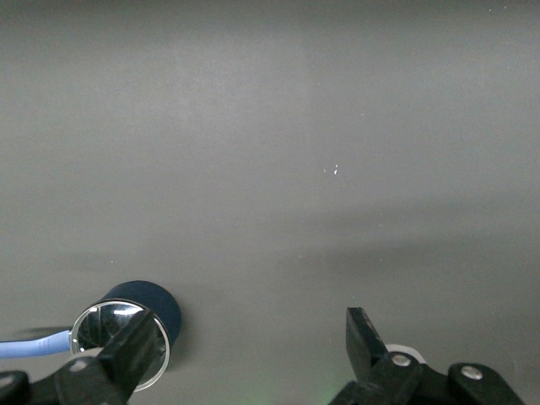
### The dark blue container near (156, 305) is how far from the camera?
58.3 cm

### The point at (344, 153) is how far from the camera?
55.7 cm

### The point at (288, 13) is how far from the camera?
51.2 cm

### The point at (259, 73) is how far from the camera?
53.3 cm

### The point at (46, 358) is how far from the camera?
65.9 cm

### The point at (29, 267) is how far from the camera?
61.9 cm

